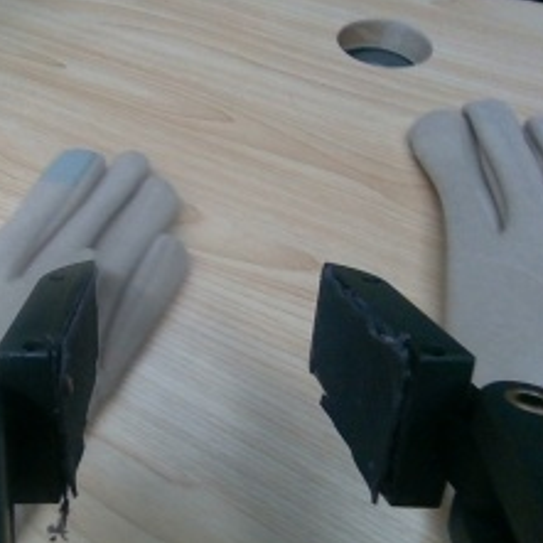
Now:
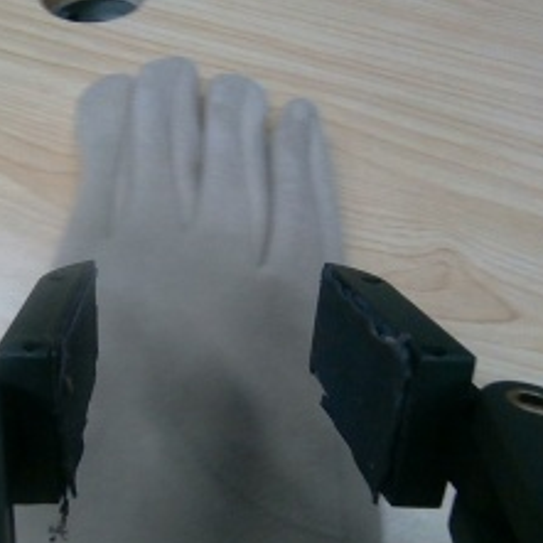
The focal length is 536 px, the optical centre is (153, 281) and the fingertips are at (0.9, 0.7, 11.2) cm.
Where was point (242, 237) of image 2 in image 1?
out of view
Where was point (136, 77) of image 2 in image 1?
[461, 113]
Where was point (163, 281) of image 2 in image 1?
out of view
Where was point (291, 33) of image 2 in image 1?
out of view
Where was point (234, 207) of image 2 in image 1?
out of view
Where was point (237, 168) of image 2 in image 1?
out of view
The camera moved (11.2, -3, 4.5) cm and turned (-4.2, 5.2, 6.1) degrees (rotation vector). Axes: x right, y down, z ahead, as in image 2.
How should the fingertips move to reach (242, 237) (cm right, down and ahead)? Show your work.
In image 1: out of view, so can't triangulate
Depth: about 14.1 cm
Right of the camera = (x - centre x) * depth / focal length = (242 - 153) * 14.1 / 536 = 2.3 cm
Down from the camera = (y - centre y) * depth / focal length = (237 - 281) * 14.1 / 536 = -1.2 cm
From the fingertips = (right, down, depth) - fingertips = (2.3, -1.2, 14.1) - (0.9, 0.7, 11.2) = (1.4, -1.9, 2.9) cm
Between the fingers? no
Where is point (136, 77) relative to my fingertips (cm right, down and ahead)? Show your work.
In image 1: (461, 113)
Lens distortion: small
Corrected for the turn = (461, 113) rotated by (4.2, -5.2, -6.1) degrees = (386, 48)
Disparity in x = 386 - 136 = 250 px
Pixels from centre = 386 - 153 = 233 px
Depth = (focal length * move right - pixels from centre * move ahead) / disparity = (536 * 11.2 - 233 * 4.5) / 250 = (6003.2 - 1048.5) / 250 = 4954.7 / 250 = 19.8 cm
Right of the camera = (x - centre x) * depth / focal length = (136 - 153) * 19.8 / 536 = -0.6 cm
Down from the camera = (y - centre y) * depth / focal length = (77 - 281) * 19.8 / 536 = -7.5 cm
From the fingertips = (right, down, depth) - fingertips = (-0.6, -7.5, 19.8) - (0.9, 0.7, 11.2) = (-1.5, -8.2, 8.6) cm
Between the fingers? no
